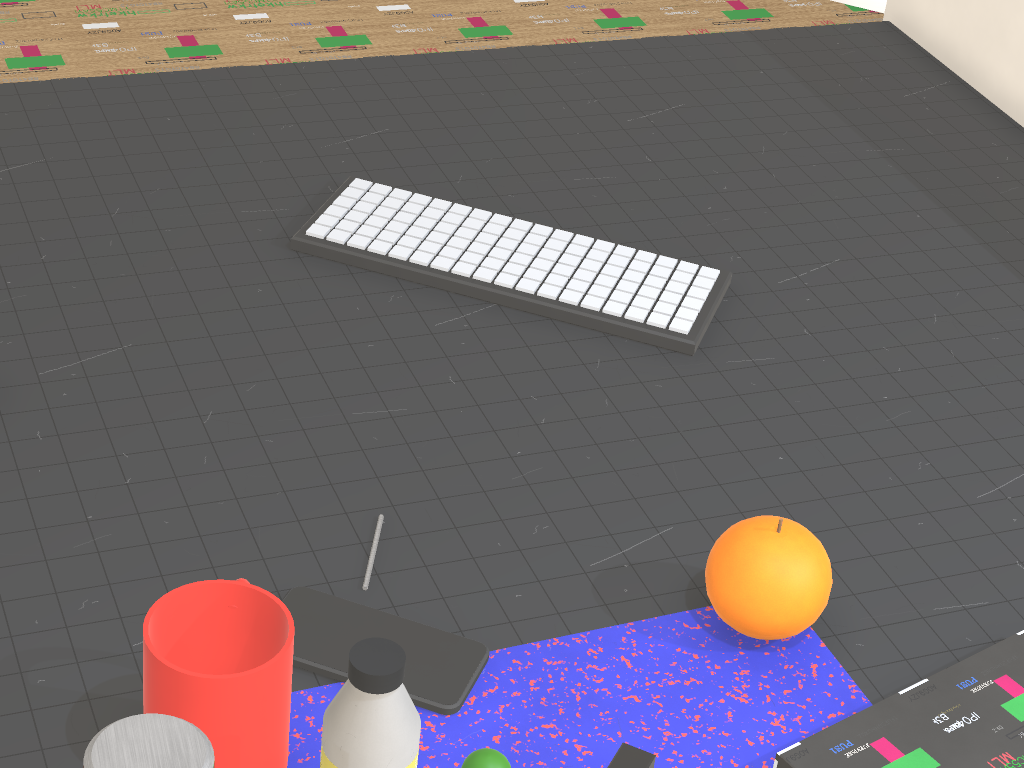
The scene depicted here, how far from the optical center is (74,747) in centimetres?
117.4

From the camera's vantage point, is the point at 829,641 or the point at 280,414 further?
the point at 280,414

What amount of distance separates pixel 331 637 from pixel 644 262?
556mm

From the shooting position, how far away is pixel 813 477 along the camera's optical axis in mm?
1483

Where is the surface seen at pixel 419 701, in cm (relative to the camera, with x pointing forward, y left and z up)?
(122.7, 5.8, -19.8)

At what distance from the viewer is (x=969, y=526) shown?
1451 millimetres

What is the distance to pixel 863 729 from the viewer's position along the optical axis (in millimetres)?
1217

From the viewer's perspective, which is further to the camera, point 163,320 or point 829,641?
point 163,320

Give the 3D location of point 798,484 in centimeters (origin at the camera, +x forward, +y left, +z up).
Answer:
(147.3, -21.4, -7.5)

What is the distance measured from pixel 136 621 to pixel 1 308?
0.396m

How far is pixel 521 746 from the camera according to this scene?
3.976 feet

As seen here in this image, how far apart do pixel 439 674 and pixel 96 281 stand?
0.540 metres

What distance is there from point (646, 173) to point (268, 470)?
0.603 metres

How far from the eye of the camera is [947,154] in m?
1.973

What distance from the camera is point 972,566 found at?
1.411 m

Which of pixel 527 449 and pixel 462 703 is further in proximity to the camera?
pixel 527 449

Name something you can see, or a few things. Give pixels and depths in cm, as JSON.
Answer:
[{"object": "mug", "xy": [223, 645], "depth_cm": 117.6}]

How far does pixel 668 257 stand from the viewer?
170.6 centimetres
